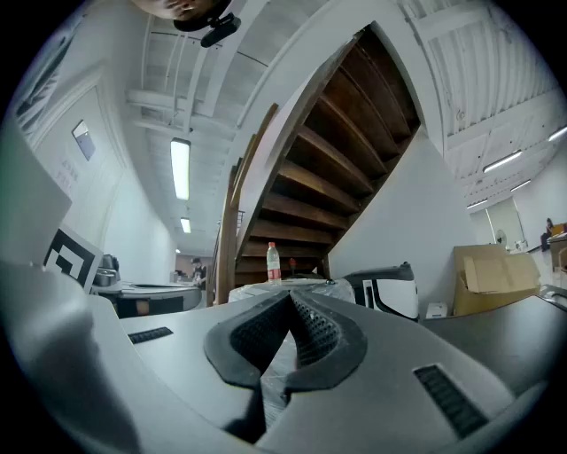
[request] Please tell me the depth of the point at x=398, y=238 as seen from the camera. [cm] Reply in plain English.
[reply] Measured from the camera, the point at x=398, y=238 is 113.9 centimeters away.
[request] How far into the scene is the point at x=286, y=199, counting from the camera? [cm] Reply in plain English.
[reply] From where the picture was taken, the point at x=286, y=199 is about 108.3 centimeters away.
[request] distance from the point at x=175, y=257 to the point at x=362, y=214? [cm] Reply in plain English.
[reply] In the real scene, the point at x=175, y=257 and the point at x=362, y=214 are separated by 515.3 centimeters, point to point.
